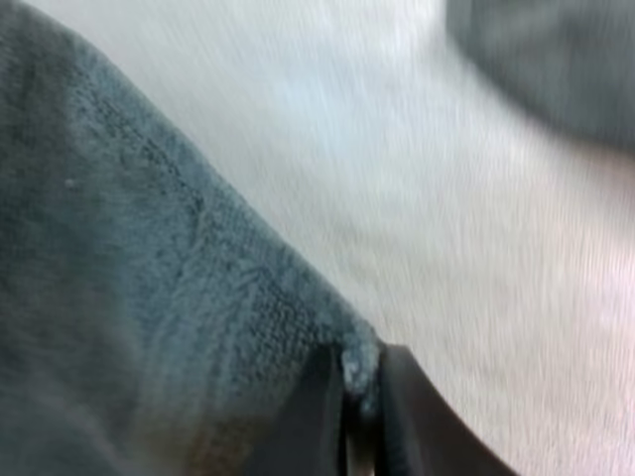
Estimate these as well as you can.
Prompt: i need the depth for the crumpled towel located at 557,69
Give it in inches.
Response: About 13.1 inches

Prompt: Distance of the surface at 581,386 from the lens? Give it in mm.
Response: About 312 millimeters

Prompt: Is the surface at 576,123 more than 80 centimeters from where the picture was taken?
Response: No

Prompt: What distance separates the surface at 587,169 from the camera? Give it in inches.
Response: About 13.1 inches

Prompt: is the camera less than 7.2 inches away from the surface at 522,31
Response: No

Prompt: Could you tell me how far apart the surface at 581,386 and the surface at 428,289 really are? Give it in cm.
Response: About 9.2 centimeters

